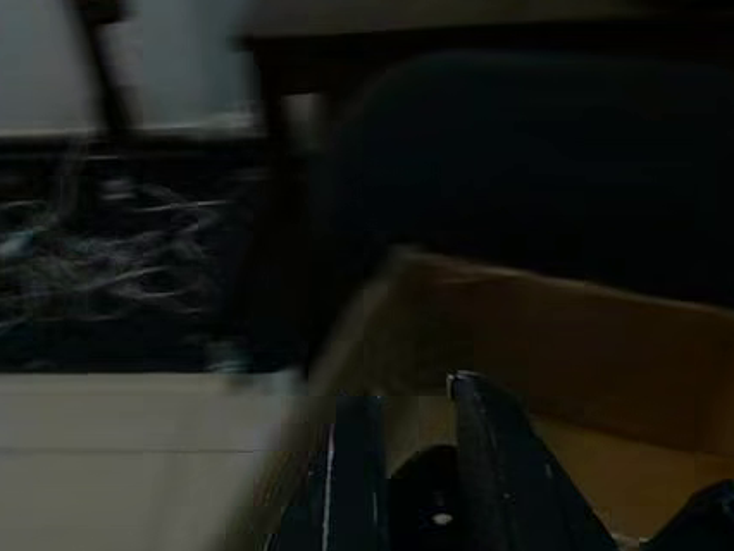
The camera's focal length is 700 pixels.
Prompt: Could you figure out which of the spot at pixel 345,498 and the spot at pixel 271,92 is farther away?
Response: the spot at pixel 271,92

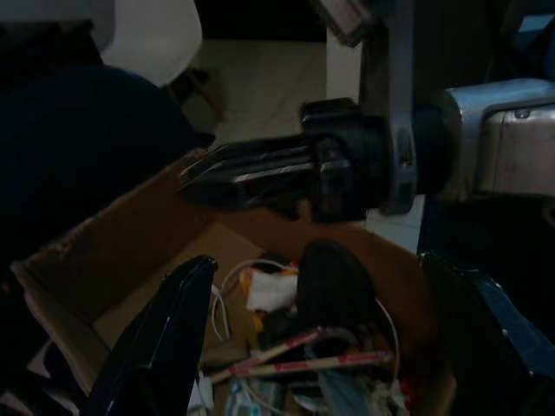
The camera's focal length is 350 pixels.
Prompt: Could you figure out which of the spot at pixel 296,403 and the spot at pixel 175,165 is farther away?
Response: the spot at pixel 175,165

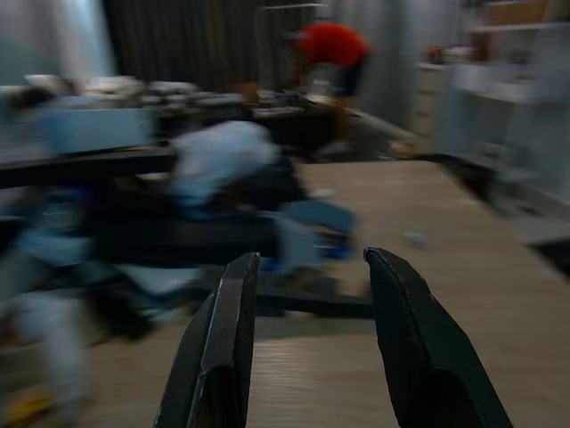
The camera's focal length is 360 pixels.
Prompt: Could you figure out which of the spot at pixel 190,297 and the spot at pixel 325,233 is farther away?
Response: the spot at pixel 325,233

